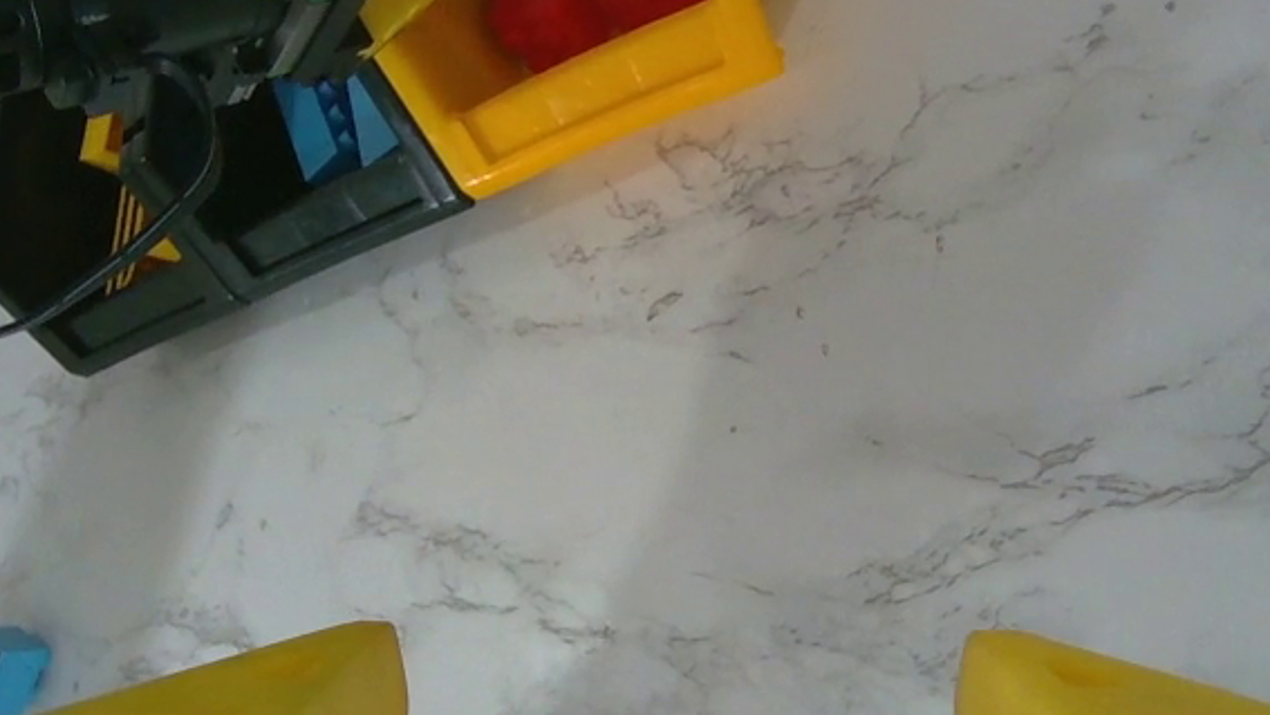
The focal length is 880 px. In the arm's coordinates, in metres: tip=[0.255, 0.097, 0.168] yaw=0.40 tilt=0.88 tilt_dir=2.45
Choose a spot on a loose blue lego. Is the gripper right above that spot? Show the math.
Loose blue lego: pixel (3, 666)
Spot straight below the gripper: (982, 650)
Gap right in the picture ≈ -0.421 m
Gap up in the picture ≈ -0.014 m
Picture right, in the arm's axes = (cos(yaw), sin(yaw)) = (cos(0.40), sin(0.40)) = (0.921, 0.389)
Picture up, in the arm's axes = (-sin(yaw), cos(yaw)) = (-0.389, 0.921)
Move = gap right × picture right + gap up × picture up = -0.421 × (0.921, 0.389) + (-0.014) × (-0.389, 0.921) = (-0.382, -0.177) m
Goal = tip + move = (0.255, 0.097) + (-0.382, -0.177) = (-0.127, -0.080) m
Length of the move = √((-0.382)² + (-0.177)²) = 0.421 m
Lined up (within 0.02 m)? 0.421 ≥ 0.02, so no
